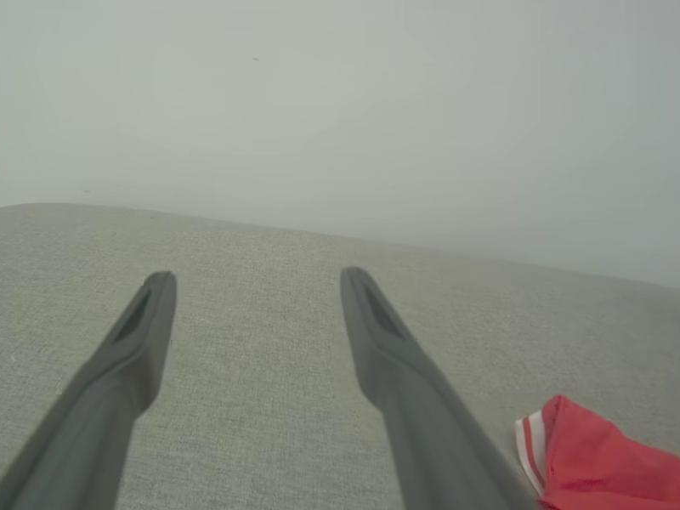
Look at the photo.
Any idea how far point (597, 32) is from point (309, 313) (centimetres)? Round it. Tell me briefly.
roughly 53 cm

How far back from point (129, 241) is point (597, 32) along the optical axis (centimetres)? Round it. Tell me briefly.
Depth difference is 17 cm.

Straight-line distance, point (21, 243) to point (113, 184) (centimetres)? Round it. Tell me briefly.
It's about 31 cm.

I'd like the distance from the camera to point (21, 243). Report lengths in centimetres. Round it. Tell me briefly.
Roughly 36 cm.

